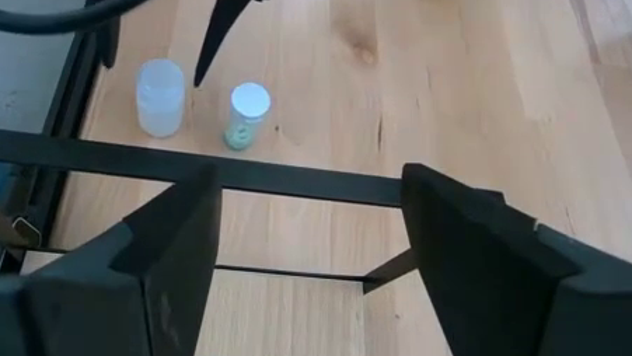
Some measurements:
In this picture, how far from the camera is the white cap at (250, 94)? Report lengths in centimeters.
Approx. 30.7 cm.
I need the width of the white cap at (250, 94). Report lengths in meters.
Approx. 0.025 m.
